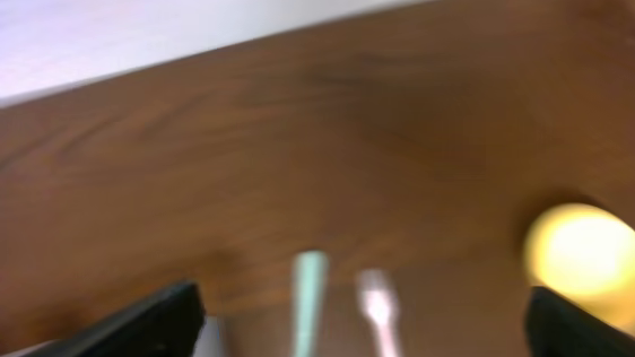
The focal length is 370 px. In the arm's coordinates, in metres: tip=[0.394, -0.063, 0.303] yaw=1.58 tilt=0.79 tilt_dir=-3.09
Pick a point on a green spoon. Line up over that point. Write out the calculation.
Green spoon: at (305, 306)
Going straight down, the gripper lands at: (369, 316)
Gap right in the image ≈ -0.069 m
Gap up in the image ≈ 0.009 m
Image right, in the arm's axes = (cos(yaw), sin(yaw)) = (cos(1.58), sin(1.58)) = (-0.009, 1.000)
Image up, in the arm's axes = (-sin(yaw), cos(yaw)) = (-1.000, -0.009)
Move = gap right × image right + gap up × image up = -0.069 × (-0.009, 1.000) + 0.009 × (-1.000, -0.009) = (-0.008, -0.069) m
New position = tip + move = (0.394, -0.063) + (-0.008, -0.069) = (0.386, -0.132) m
Length of the move = √((-0.008)² + (-0.069)²) = 0.069 m
Already lined up (within 0.02 m)? 0.069 ≥ 0.02, so no
